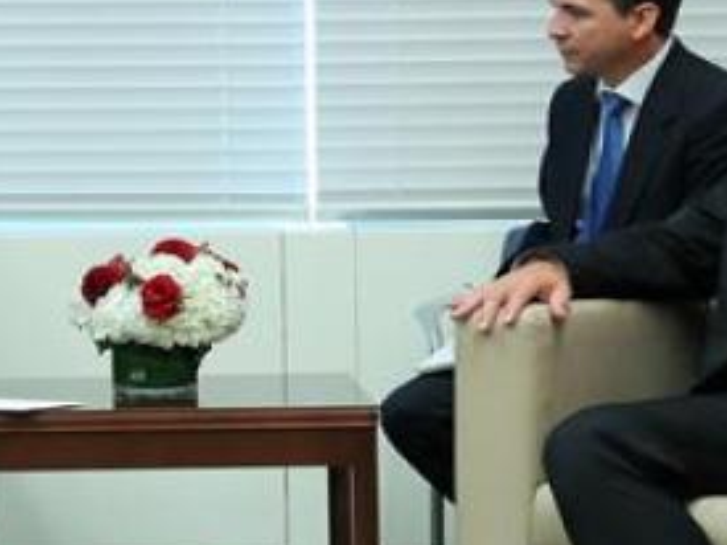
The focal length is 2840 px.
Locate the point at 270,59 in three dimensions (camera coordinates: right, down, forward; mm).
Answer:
(-191, -440, 5888)

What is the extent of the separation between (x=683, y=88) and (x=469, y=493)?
110 centimetres

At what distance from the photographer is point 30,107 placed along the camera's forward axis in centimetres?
585

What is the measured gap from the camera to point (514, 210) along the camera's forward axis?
5937 mm

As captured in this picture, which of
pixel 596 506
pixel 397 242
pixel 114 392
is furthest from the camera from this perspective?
pixel 397 242

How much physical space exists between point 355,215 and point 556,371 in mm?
1583

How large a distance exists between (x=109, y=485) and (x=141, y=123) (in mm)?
757

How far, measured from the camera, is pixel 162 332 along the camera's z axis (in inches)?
190

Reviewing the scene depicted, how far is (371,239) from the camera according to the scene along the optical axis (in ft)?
19.1

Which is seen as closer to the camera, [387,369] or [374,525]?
[374,525]

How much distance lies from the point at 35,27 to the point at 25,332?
0.63 metres

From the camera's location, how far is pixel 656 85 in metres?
5.18

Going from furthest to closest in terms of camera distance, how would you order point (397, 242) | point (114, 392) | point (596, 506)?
1. point (397, 242)
2. point (114, 392)
3. point (596, 506)

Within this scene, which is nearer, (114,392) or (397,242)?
(114,392)

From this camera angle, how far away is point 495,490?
14.3ft

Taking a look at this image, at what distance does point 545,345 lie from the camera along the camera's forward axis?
4.38m

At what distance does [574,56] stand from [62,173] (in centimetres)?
119

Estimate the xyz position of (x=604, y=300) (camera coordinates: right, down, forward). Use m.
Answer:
(0.38, 0.04, 4.56)

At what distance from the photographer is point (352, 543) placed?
4688 mm

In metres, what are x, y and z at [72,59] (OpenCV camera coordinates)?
(-0.60, -0.44, 5.84)

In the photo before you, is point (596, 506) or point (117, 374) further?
point (117, 374)

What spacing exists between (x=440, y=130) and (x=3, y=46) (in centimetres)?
92

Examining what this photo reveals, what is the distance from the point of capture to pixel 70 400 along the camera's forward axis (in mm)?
4815
